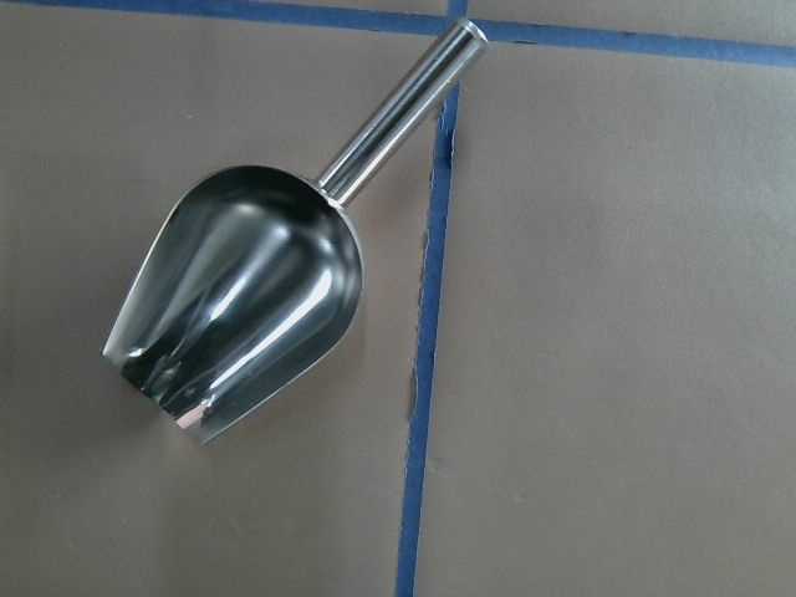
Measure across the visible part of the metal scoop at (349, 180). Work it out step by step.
True size ≈ 23.3 cm
Edge pixels: (141, 390), (485, 45)
Size in pixels = √((485 − 141)² + (390 − 45)²) = 487 px
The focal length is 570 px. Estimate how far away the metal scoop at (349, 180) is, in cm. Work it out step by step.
Distance = focal length × true size / size in pixels = 570 × 23.3 / 487 = 27.3 cm
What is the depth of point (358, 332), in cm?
30.4
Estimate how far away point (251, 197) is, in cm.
26.4
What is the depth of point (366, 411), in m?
0.306
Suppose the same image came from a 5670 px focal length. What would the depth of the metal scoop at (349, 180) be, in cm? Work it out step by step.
Distance = focal length × true size / size in pixels = 5670 × 23.3 / 487 = 271.3 cm
